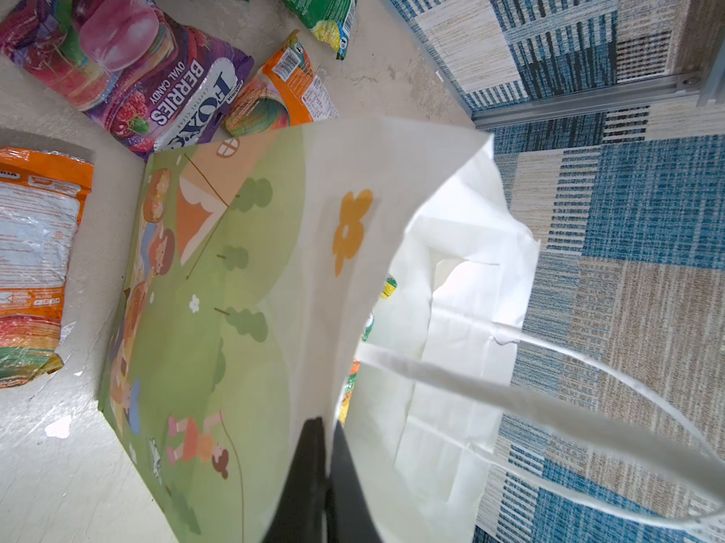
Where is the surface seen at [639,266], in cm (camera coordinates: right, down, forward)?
(50.6, -1.0, 64.1)

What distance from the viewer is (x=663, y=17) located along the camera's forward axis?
1.670ft

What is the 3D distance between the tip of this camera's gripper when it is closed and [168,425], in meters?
0.10

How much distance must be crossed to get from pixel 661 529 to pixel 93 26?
0.97 metres

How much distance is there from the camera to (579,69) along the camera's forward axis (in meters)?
0.63

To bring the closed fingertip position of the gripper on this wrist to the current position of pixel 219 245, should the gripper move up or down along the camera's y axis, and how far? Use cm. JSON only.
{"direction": "up", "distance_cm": 6.0}

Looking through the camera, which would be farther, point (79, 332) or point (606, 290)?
point (606, 290)

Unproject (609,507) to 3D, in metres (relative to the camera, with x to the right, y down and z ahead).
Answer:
(0.431, 0.392, 0.619)

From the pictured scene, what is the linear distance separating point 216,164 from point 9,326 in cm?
17.2

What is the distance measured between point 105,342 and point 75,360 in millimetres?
23

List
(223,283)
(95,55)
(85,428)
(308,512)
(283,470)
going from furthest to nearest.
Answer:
(85,428) → (95,55) → (223,283) → (283,470) → (308,512)

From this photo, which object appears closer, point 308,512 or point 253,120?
point 308,512

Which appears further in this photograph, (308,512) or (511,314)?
(511,314)

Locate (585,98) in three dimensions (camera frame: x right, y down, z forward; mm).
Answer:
(457, -338, 692)

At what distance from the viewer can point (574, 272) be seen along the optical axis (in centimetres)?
69.8

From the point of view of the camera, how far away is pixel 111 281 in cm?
23.2

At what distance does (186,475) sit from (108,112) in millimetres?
225

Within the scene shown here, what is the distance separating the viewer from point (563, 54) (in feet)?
1.96

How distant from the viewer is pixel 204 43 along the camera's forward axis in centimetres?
21.4

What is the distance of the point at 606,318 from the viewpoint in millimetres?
661

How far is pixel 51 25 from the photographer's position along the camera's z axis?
16.4cm

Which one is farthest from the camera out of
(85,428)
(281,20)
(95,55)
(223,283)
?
(281,20)

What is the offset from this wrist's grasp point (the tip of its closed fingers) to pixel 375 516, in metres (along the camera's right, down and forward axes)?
(0.021, 0.108, 0.121)

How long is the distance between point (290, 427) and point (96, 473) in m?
0.28

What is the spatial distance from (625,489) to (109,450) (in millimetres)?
820

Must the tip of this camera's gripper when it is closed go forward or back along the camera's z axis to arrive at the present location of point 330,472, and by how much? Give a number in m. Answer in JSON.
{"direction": "back", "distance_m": 0.023}

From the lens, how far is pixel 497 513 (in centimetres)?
74.8
